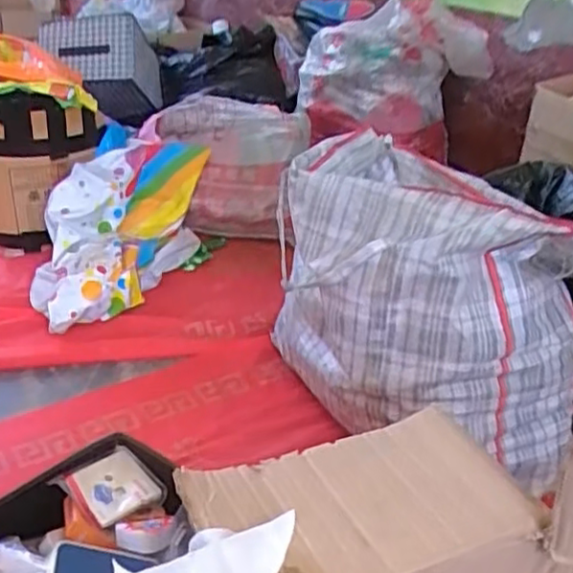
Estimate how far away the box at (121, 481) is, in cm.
83.5
